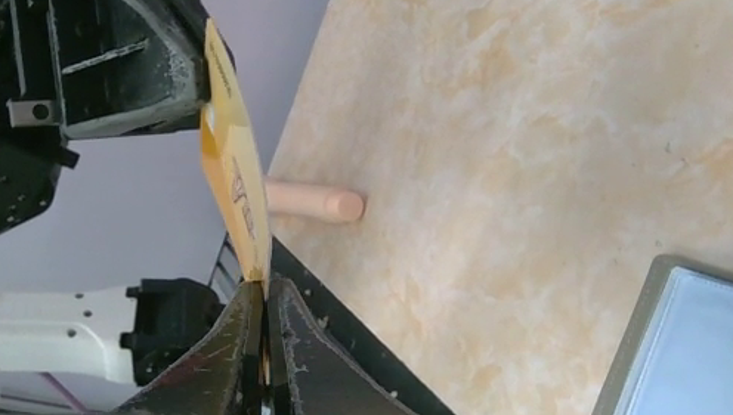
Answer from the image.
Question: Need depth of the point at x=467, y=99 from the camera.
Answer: 46.4 centimeters

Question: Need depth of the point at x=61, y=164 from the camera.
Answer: 32.6 centimeters

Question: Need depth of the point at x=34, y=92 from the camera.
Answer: 22.9 centimeters

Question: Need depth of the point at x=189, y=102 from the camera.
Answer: 18.1 centimeters

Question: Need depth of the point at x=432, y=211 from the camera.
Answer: 46.4 centimeters

